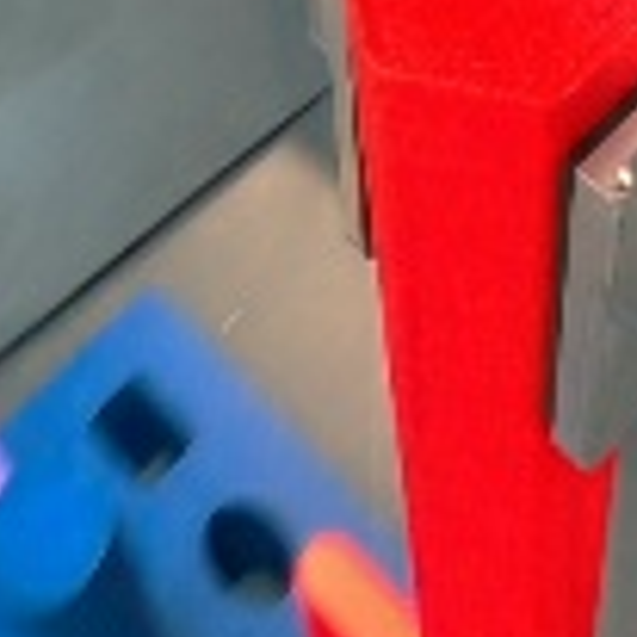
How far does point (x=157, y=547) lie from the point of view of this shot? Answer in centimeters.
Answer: Maybe 41.3 cm.
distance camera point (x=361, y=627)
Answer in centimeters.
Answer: Approximately 32.9 cm.
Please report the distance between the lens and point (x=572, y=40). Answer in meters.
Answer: 0.113 m, roughly.
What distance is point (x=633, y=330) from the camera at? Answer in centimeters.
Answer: Looks like 11.6 cm.
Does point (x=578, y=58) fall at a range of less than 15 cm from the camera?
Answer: yep
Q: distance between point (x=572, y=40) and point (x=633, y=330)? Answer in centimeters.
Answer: Roughly 2.7 cm.
